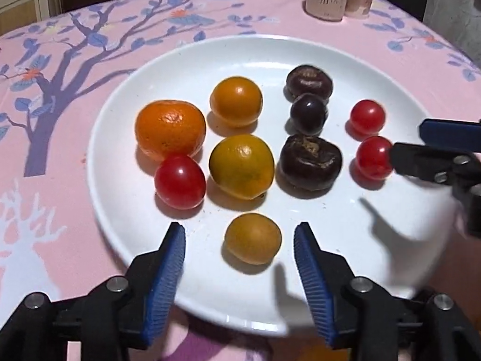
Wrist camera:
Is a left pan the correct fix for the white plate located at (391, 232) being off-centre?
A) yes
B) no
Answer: B) no
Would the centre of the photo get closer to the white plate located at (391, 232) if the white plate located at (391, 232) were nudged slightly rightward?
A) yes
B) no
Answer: B) no
